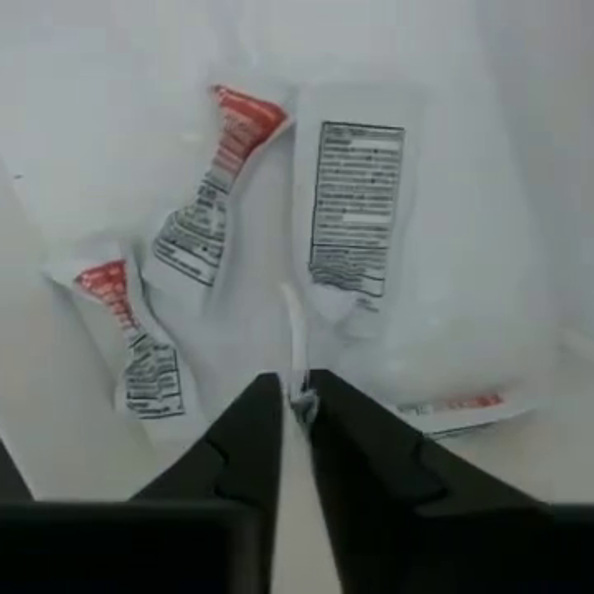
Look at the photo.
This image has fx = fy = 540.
What's the remaining forward stroke to the thin packet near (294, 337)?
A. 1.5 in
B. 0.9 in
A.
